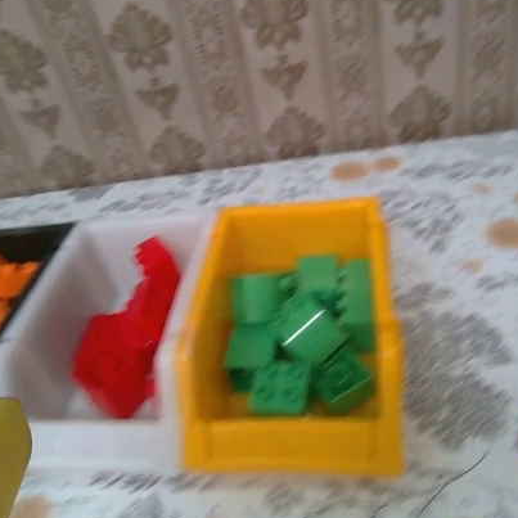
1. Suppose two grippers wait at opposite side edges of the image. Which one, left or right, has the shorter reach to the white container @ column 91, row 275?
Left.
2. Is the white container @ column 91, row 275 lost if only the left half of the frame is kept?
No.
